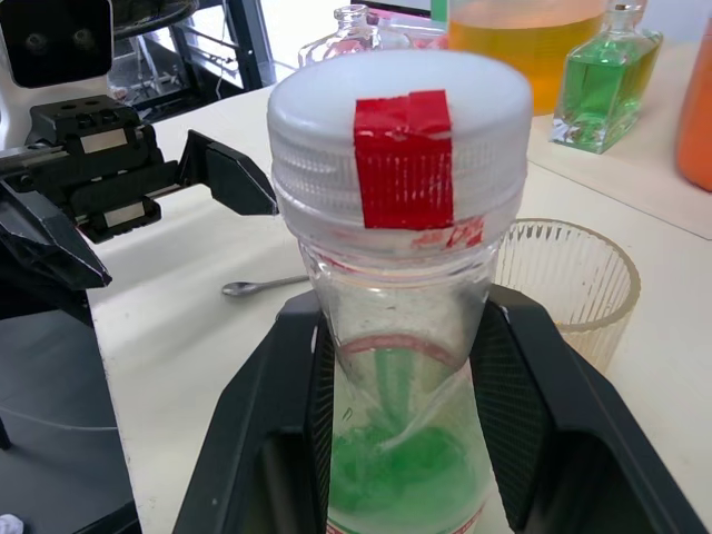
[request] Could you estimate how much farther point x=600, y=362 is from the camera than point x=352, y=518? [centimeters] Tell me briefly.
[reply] Relative to point x=352, y=518, point x=600, y=362 is further back by 6.3 centimeters.
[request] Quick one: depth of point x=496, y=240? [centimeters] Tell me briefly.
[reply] The depth of point x=496, y=240 is 6.5 centimeters.
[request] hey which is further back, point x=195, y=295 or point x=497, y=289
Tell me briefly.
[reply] In this photo, of point x=195, y=295 and point x=497, y=289, the more distant one is point x=195, y=295.
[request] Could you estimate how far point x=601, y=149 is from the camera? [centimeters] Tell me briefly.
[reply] Point x=601, y=149 has a depth from the camera of 41.3 centimeters.
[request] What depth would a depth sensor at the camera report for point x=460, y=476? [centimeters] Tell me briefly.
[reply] The range from the camera to point x=460, y=476 is 10.2 centimeters.
